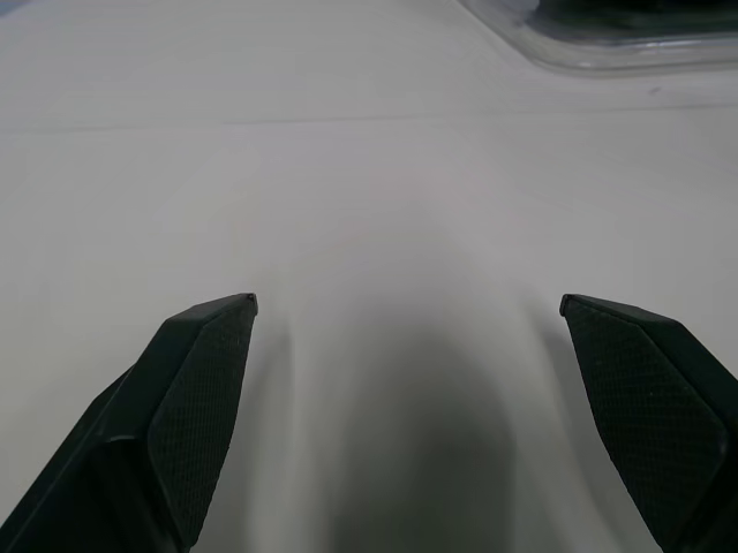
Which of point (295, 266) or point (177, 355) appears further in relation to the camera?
point (295, 266)

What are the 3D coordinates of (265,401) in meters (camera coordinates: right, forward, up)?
(-0.027, 0.118, -0.032)

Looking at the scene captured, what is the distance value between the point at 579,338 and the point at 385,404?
0.161 feet

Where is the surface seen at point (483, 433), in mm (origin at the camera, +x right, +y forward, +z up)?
(28, 110, -38)

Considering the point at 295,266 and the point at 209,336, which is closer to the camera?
the point at 209,336

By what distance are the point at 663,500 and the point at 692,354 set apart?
2.2cm

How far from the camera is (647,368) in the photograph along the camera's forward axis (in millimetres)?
71

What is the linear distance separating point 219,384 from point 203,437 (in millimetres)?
10

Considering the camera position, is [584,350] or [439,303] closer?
[584,350]

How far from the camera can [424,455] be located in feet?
0.350

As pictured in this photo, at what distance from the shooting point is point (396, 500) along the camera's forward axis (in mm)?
100

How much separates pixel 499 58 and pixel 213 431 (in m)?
0.286

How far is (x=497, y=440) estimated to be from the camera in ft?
0.355

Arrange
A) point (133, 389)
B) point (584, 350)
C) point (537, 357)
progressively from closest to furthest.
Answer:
point (133, 389), point (584, 350), point (537, 357)

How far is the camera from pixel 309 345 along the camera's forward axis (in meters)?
0.131

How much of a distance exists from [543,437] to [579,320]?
3.2cm

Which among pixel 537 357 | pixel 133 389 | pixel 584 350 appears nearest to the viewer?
pixel 133 389

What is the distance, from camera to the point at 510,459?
0.105m

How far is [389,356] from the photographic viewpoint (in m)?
0.127

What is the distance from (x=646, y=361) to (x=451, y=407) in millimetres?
53

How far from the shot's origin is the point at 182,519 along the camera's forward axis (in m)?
0.064

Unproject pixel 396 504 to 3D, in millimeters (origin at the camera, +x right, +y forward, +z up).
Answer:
(6, 99, -50)

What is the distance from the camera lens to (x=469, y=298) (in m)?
0.141
